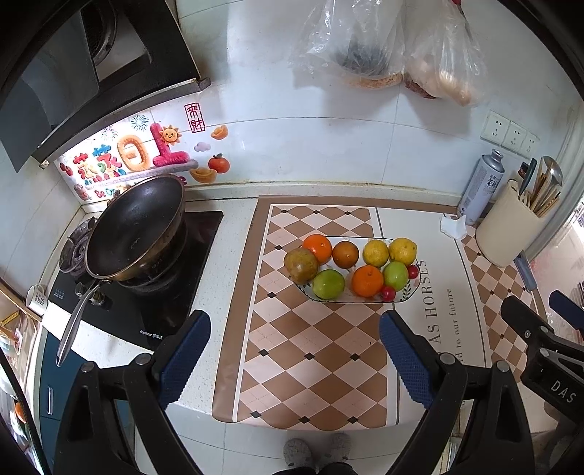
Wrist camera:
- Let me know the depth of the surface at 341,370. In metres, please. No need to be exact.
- 0.35 metres
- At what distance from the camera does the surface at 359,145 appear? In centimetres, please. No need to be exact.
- 49 centimetres
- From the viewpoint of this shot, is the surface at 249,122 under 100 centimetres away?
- yes
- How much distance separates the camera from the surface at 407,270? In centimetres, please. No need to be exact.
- 40 centimetres
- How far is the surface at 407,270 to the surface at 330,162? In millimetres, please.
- 325 millimetres
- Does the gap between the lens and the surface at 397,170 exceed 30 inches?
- no
